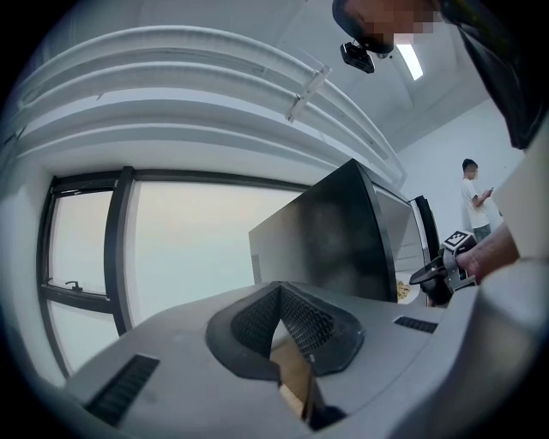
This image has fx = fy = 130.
Question: Where along the depth axis is the spot at pixel 301,172, counting from the camera? Answer in inches. Tell me briefly.
Answer: That's 43.3 in.

Question: How far is the spot at pixel 315,315 from where the picture was taken? Answer in inches. Tell me briefly.
Answer: 2.6 in.

Question: Less than 1.9 in from the camera: is that where the spot at pixel 360,217 is?
Answer: No

Question: In terms of distance from the camera, does the spot at pixel 177,233 exceed the spot at pixel 202,198?
Answer: No

Question: The spot at pixel 193,210 to the spot at pixel 315,315, how far? Answer in inches. Tell me briefly.
Answer: They're about 37.1 in apart.

Question: what is distance between the spot at pixel 248,247 and the spot at pixel 360,217
Answer in inches. Tell me briefly.
Answer: My estimate is 33.7 in.

Question: how far is the spot at pixel 301,172 from the spot at pixel 202,198 in real life
Answer in inches. Tell me briefly.
Answer: Roughly 32.9 in.

